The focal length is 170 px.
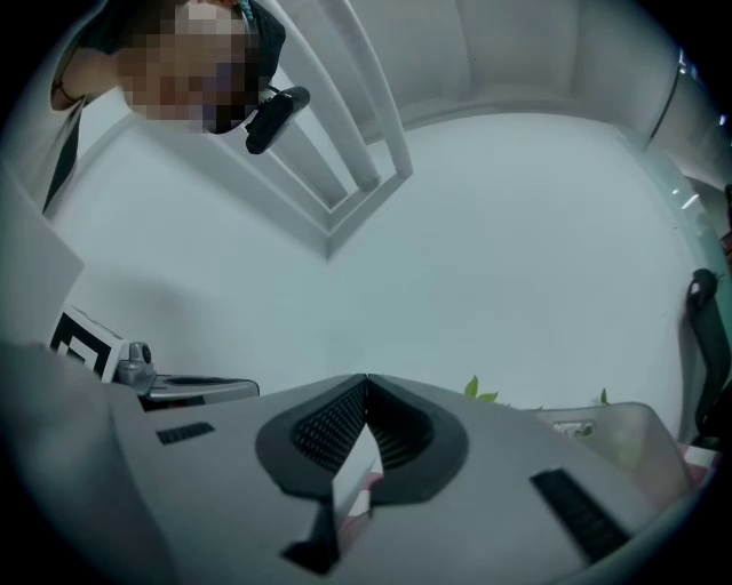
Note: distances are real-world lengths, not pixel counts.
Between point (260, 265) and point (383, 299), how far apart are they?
0.48 metres

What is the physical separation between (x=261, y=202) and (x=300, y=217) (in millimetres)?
230

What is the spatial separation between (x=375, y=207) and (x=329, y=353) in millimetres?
768

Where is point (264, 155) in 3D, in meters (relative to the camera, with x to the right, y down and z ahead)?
(-0.456, -0.601, 0.591)

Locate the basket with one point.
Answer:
(623, 440)

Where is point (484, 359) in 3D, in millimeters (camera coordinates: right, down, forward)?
(385, 228, 476)

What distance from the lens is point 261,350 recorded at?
45.8cm

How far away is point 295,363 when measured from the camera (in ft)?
1.85

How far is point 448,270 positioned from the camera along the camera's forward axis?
2.017 ft

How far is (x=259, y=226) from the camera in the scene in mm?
546

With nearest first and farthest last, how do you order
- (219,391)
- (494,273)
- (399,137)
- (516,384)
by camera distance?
(219,391), (516,384), (494,273), (399,137)

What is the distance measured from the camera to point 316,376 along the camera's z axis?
25.27 inches

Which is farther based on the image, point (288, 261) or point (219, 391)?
point (288, 261)

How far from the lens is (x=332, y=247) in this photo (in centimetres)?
91.1

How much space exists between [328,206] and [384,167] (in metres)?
0.44

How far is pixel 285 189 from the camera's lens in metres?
0.70

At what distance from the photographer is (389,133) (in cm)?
64.8

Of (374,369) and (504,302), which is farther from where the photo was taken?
(374,369)
